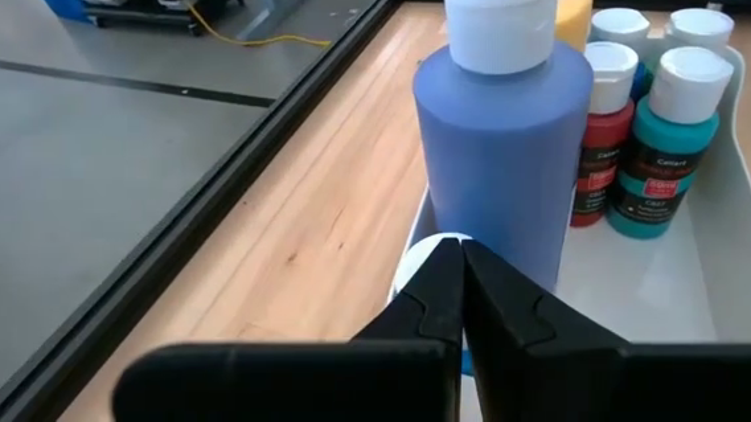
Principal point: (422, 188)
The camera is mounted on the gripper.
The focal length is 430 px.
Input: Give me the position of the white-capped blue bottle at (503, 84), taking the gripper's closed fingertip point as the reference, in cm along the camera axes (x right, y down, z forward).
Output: [1.0, -4.5, -0.3]
